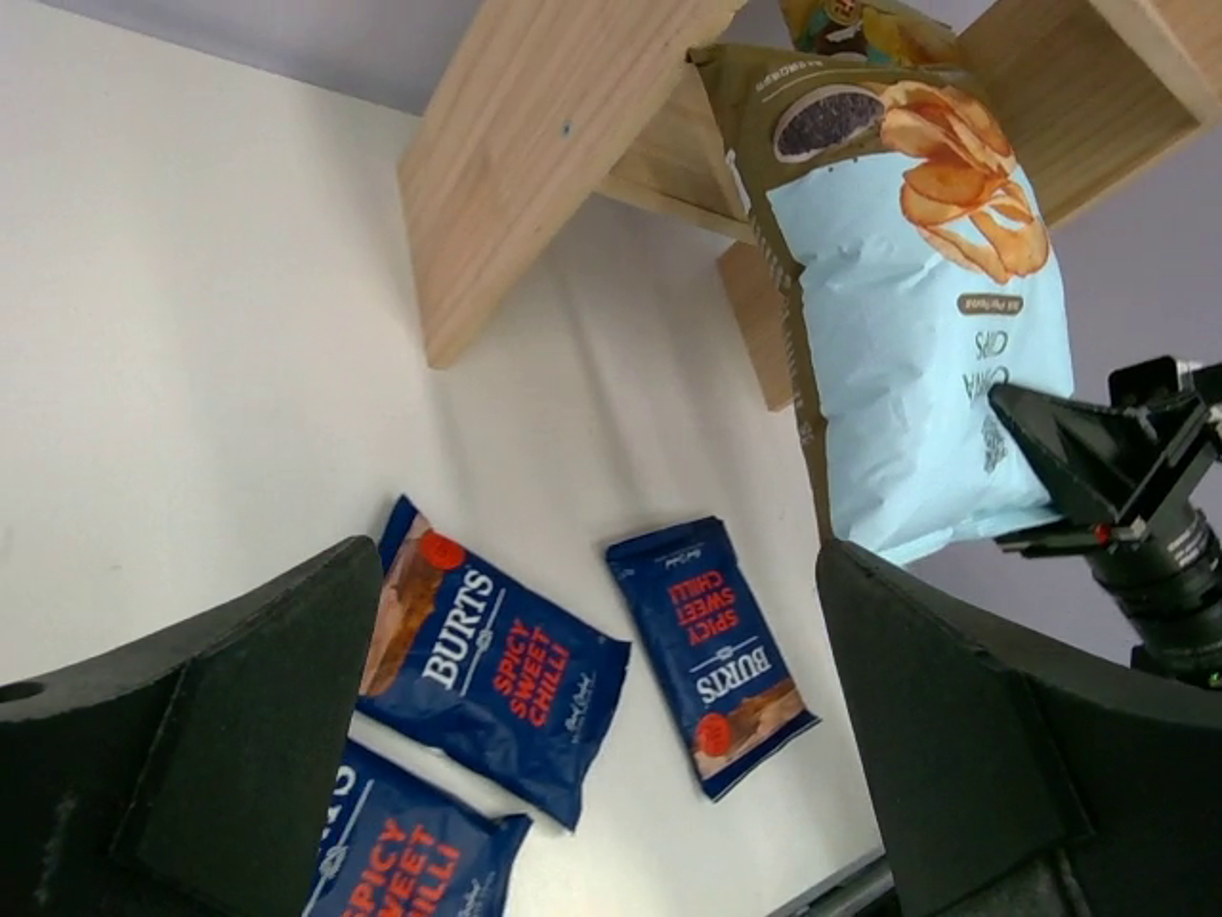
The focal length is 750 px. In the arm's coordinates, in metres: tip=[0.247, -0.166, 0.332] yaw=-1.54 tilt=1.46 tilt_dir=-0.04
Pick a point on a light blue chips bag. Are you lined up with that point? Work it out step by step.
Light blue chips bag: at (902, 230)
Going straight down, the gripper lands at: (247, 786)
Offset right in the image: about 0.139 m
Offset up in the image: about 0.188 m
Image right, in the arm's axes = (cos(yaw), sin(yaw)) = (cos(-1.54), sin(-1.54)) = (0.031, -1.000)
Image up, in the arm's axes = (-sin(yaw), cos(yaw)) = (1.000, 0.031)
Move = offset right * image right + offset up * image up = 0.139 * (0.031, -1.000) + 0.188 * (1.000, 0.031) = (0.192, -0.133) m
Target = tip + move = (0.247, -0.166) + (0.192, -0.133) = (0.439, -0.299) m
Length of the move = sqrt(0.192^2 + (-0.133)^2) = 0.234 m
Lined up (within 0.02 m)? 0.234 >= 0.02, so no
